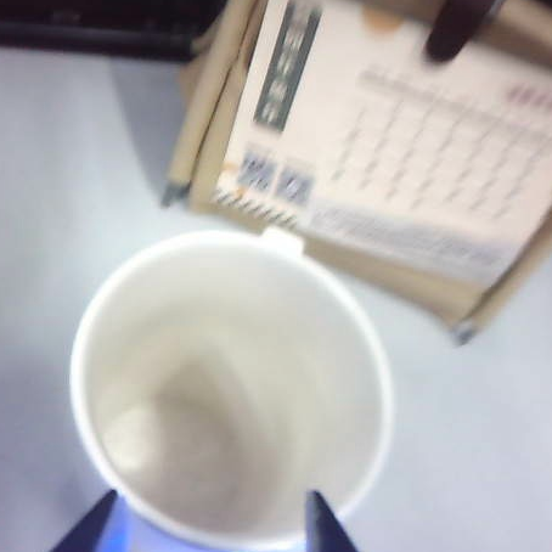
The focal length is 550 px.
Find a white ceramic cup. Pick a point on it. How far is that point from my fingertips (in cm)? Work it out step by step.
Where the fingertips would meet: pixel (214, 499), depth ≈ 9.5 cm
White ceramic cup: pixel (231, 393), depth ≈ 22.7 cm
Forward = object depth - fingertip depth = 22.7 - 9.5 = 13.2 cm
Right of the fingertips ≈ -0.6 cm
Down from the fingertips ≈ 0.9 cm
Distance = √(forward² + right² + down²) = √(13.2² + (-0.6)² + 0.9²) = 13.2 cm
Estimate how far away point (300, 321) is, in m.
0.175
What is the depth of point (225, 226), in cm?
31.4
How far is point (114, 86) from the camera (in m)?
0.344
